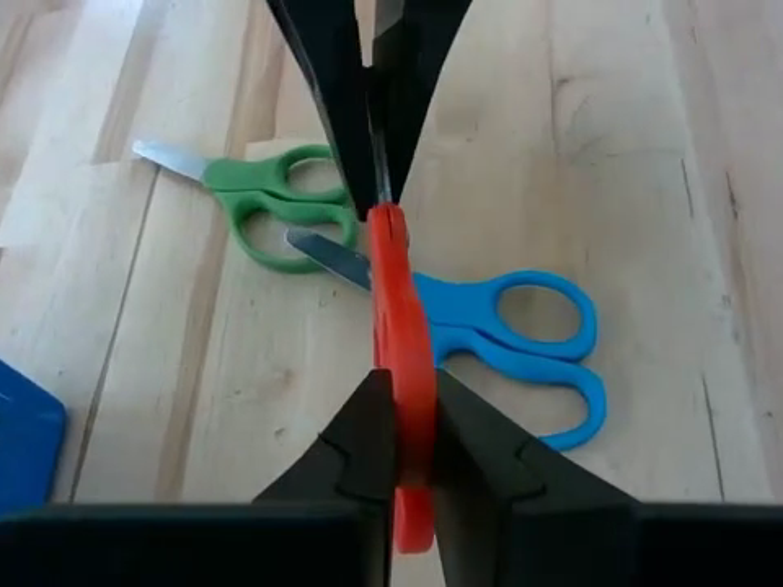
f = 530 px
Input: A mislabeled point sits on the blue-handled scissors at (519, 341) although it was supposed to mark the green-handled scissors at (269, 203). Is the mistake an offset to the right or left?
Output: right
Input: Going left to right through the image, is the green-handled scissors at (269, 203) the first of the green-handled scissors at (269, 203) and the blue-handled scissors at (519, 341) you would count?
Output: yes
